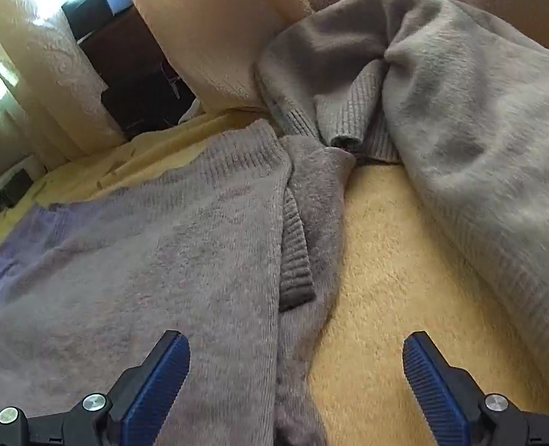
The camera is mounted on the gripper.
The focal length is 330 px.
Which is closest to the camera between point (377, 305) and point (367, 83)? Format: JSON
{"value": "point (377, 305)"}

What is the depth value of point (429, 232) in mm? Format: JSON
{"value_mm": 153}

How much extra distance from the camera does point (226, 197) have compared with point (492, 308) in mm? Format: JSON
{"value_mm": 89}

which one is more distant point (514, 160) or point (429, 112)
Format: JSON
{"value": "point (429, 112)"}

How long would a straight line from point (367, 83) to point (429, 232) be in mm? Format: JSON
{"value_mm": 110}

